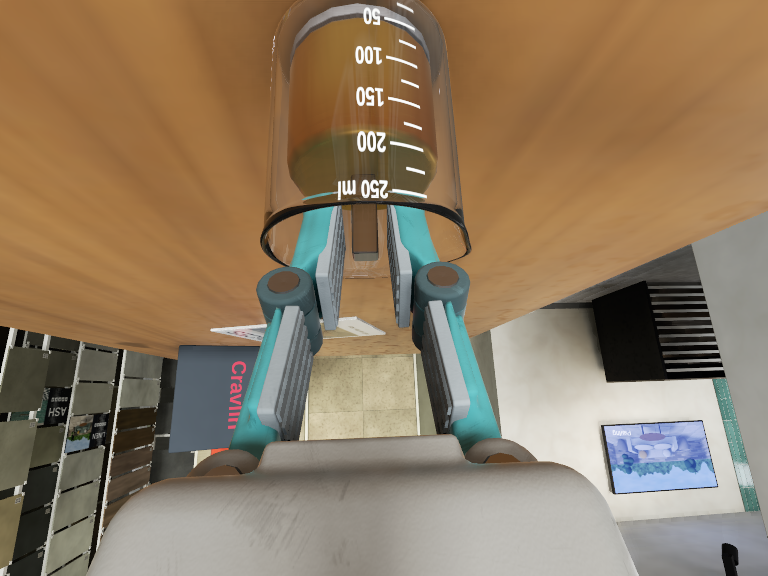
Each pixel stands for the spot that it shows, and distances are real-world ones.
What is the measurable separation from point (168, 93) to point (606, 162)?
0.777ft

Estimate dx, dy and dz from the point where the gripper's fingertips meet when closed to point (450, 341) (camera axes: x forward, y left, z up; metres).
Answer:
(-0.047, -0.022, -0.027)

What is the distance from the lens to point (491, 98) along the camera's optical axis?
176mm

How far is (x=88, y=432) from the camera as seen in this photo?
3.633 m

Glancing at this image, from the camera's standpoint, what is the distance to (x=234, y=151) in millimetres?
207

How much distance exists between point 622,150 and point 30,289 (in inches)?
23.46

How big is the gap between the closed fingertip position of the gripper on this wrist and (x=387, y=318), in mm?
574

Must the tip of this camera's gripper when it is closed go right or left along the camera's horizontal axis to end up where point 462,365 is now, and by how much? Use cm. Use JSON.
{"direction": "right", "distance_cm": 2.4}

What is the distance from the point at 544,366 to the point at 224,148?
5.192m

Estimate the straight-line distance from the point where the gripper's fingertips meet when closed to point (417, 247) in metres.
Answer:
0.028

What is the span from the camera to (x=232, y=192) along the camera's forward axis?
249 millimetres

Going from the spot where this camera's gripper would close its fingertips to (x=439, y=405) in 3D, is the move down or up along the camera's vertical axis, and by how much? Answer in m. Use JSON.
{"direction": "down", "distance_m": 0.043}

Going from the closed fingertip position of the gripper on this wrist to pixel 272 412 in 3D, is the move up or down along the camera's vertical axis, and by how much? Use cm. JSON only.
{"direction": "down", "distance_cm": 4.0}

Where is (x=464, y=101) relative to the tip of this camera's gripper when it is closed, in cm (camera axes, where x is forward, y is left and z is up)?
(4.2, -4.4, 7.1)

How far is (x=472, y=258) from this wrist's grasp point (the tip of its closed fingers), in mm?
277

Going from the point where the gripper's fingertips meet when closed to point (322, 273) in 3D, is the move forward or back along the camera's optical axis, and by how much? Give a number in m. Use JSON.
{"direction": "back", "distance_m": 0.029}

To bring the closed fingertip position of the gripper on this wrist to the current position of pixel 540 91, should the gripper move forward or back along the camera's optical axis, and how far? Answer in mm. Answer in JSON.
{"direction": "forward", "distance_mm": 38}

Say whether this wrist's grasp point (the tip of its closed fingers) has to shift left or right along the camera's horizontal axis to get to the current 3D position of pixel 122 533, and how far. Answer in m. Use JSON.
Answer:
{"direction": "left", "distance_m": 0.027}

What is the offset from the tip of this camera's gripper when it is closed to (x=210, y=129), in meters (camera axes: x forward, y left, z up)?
(0.054, 0.079, 0.063)

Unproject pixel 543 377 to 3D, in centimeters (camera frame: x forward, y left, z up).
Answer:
(479.0, -199.5, -111.9)
